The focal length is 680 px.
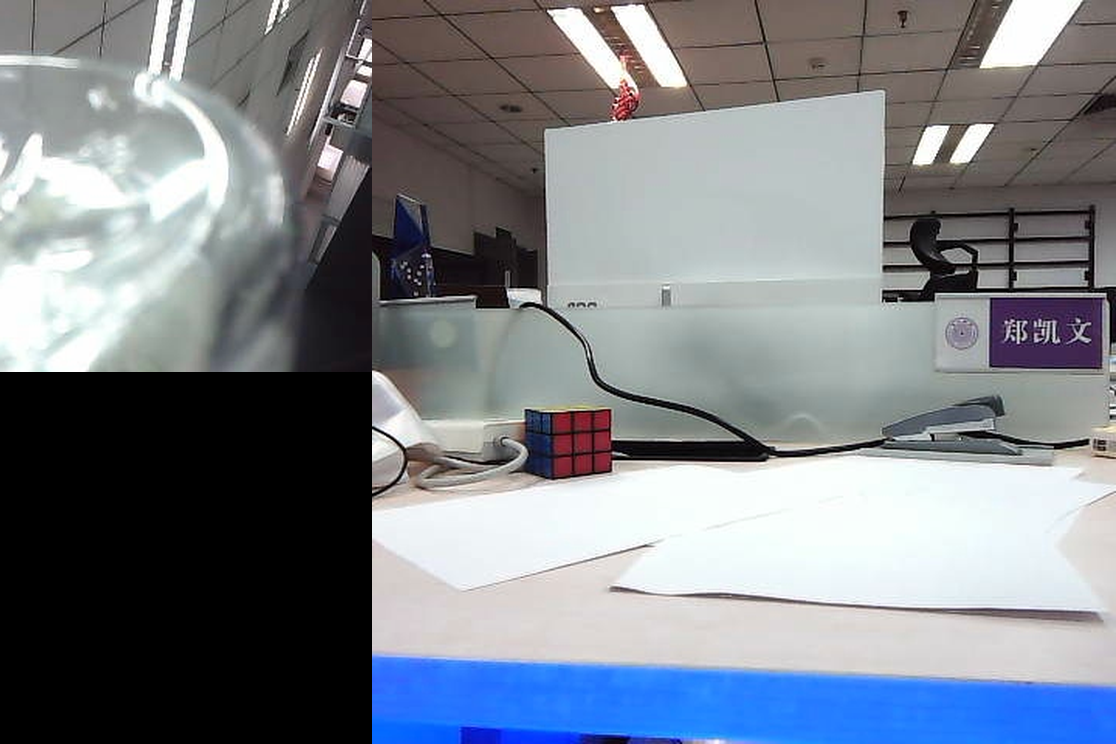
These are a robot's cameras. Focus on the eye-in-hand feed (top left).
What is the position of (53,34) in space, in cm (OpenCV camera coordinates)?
(-53.5, -61.8, 271.9)

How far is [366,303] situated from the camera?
4.411 feet

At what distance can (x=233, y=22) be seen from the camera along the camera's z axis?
4.305m

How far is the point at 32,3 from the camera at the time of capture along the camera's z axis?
2.508 meters

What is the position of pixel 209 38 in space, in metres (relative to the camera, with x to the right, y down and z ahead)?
(0.141, -0.883, 4.104)

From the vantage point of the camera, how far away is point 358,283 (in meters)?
1.378

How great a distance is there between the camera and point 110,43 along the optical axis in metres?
3.168

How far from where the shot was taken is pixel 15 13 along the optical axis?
96.48 inches

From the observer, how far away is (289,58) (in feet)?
18.336

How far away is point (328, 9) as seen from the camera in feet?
19.087

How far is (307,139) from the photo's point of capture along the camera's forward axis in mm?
6391
